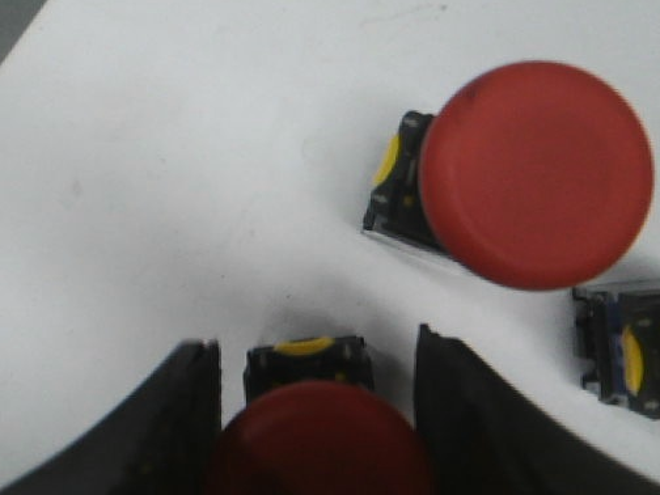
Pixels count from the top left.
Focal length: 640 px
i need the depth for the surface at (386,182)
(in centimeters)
14.0 cm.

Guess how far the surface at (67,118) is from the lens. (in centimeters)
17.4 cm.

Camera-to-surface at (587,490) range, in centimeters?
7.2 cm.

